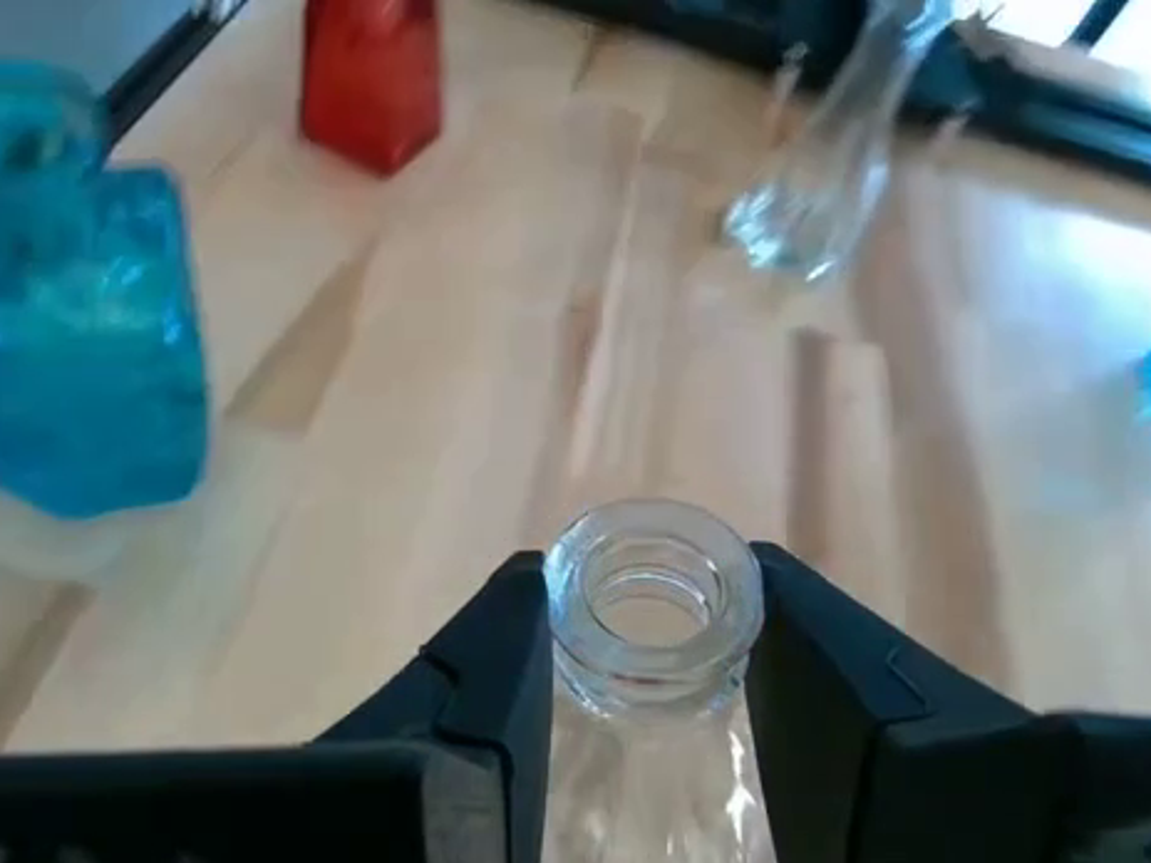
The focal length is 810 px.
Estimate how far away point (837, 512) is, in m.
0.317
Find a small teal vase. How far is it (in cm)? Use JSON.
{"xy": [38, 321], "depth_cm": 18.2}
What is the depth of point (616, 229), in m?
0.390
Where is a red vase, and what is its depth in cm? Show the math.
Pixel: (368, 75)
Edges: (303, 88), (440, 88)
Span in pixels = 440 - 303 = 137 px
Actual span ~ 6.1 cm
Depth = focal length * actual span / span in pixels = 810 * 6.1 / 137 = 36.1 cm
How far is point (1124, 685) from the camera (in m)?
0.297
